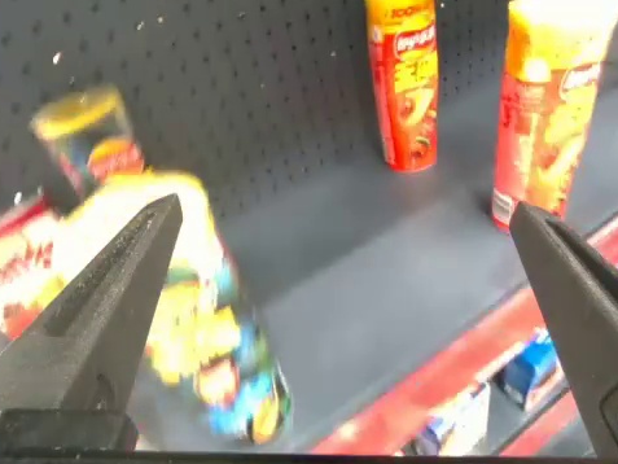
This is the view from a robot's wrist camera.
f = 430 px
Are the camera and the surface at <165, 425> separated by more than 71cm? no
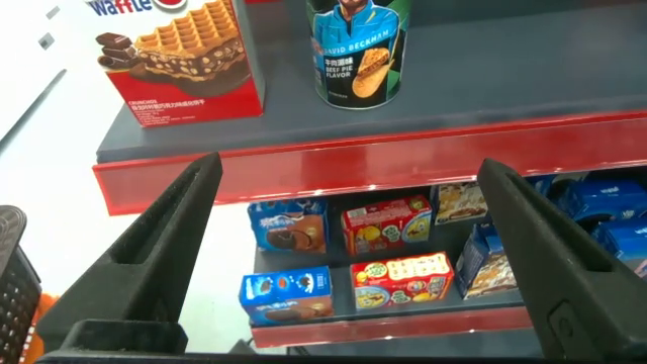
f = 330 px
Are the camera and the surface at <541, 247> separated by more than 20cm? no
